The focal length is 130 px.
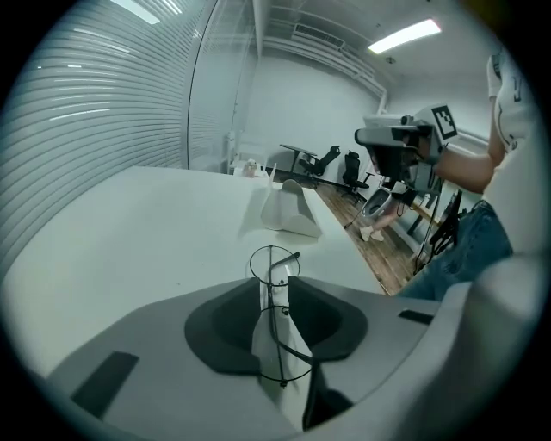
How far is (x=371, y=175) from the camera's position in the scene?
2486 millimetres

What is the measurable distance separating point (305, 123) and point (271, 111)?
73.7cm

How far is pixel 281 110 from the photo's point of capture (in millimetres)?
2133

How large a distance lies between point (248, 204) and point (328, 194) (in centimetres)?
269.9

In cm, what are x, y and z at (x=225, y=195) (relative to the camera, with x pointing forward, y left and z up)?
(24.9, 9.6, 4.6)

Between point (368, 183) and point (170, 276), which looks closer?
point (170, 276)

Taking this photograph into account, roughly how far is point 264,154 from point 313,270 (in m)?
1.458

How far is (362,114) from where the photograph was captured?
2.205 meters

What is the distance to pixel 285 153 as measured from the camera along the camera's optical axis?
2673 millimetres

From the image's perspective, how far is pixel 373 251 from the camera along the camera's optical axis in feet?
4.548

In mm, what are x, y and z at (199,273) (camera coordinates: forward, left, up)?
(122, 79, -60)

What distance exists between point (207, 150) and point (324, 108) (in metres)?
2.690

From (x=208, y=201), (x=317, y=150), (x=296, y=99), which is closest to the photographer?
(x=208, y=201)

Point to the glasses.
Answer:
(271, 263)

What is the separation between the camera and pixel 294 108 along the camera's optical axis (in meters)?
2.122

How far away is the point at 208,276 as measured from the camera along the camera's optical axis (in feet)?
0.404

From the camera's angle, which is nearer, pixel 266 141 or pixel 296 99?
pixel 266 141

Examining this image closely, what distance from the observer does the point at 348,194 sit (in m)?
2.935
